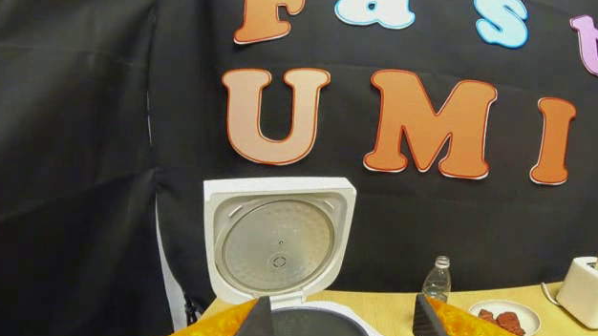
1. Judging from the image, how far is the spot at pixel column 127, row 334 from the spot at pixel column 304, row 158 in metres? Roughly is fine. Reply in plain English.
Close to 0.87 meters.
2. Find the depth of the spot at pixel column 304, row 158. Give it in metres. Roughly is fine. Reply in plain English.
That's 0.80 meters.
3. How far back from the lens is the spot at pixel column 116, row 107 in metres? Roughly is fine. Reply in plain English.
That's 0.75 meters.
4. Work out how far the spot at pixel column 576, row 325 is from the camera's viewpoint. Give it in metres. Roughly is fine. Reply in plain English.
Roughly 0.42 meters from the viewpoint.
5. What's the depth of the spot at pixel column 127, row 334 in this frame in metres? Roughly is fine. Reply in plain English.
0.74 meters or so.
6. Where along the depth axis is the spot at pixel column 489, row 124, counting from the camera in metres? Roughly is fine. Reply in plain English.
Around 0.68 meters.
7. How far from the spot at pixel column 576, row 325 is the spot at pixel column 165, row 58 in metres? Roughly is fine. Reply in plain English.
1.47 meters or so.
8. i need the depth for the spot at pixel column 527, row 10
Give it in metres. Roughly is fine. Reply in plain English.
The depth is 0.61 meters.
